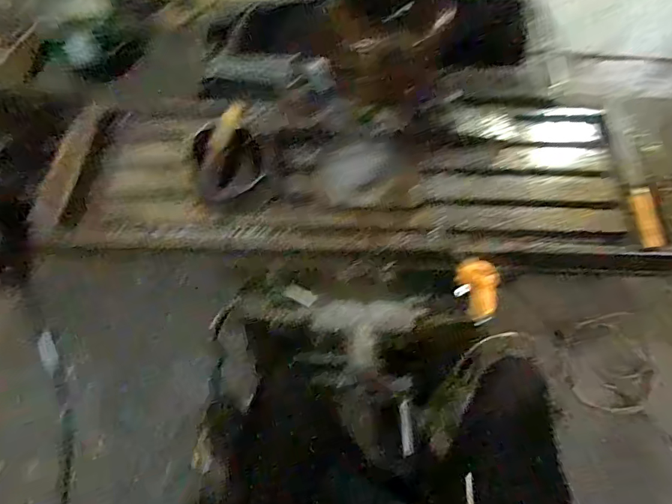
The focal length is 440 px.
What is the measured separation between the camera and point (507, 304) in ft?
2.080

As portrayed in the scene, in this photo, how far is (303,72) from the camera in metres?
0.532

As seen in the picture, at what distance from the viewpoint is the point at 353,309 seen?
2.172 ft

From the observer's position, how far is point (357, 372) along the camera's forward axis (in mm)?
657

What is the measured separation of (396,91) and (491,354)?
396 millimetres

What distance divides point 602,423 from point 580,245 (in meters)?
0.232

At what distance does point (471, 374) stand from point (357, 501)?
9.44 inches

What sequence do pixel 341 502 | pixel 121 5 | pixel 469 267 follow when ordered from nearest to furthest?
pixel 469 267 < pixel 341 502 < pixel 121 5

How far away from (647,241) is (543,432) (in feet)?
0.941

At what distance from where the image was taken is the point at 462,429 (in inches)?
25.44

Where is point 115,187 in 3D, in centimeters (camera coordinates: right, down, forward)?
(-29.5, -8.7, 59.6)

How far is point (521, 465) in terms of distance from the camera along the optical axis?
23.96 inches

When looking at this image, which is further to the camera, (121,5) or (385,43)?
(121,5)

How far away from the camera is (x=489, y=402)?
644mm

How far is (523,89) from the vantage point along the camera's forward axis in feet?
2.256

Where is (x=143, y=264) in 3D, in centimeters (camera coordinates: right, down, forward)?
(-24.4, 1.5, 56.3)

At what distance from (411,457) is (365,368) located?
14.1cm

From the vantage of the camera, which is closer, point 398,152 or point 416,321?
point 398,152

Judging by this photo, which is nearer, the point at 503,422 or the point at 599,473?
the point at 599,473

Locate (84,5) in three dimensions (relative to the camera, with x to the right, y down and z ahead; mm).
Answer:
(-716, -705, 1271)

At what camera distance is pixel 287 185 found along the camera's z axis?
0.564 m

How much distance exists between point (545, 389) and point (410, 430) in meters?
0.200

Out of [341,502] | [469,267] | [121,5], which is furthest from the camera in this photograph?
[121,5]
